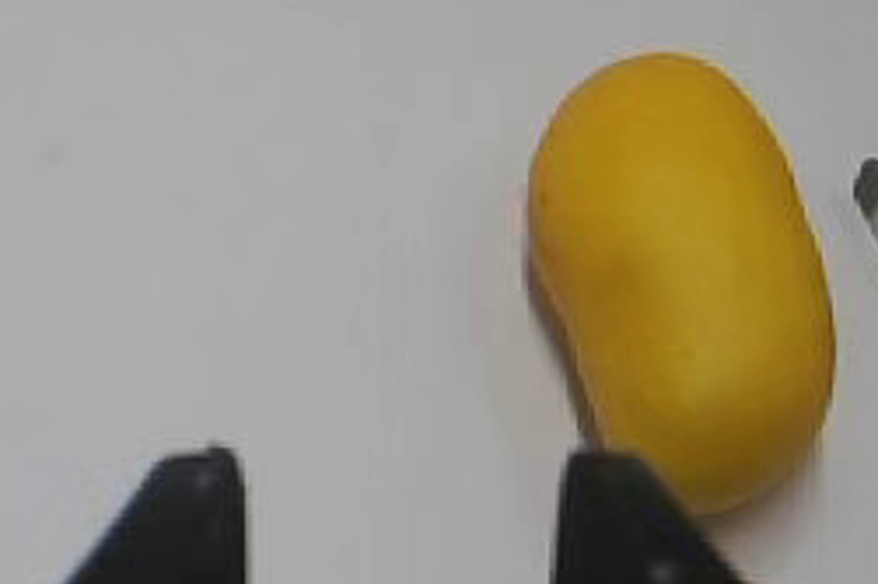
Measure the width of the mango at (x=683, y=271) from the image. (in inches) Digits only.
2.4
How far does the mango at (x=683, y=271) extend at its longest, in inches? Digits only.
4.3
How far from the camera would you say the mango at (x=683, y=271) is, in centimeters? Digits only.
37.6
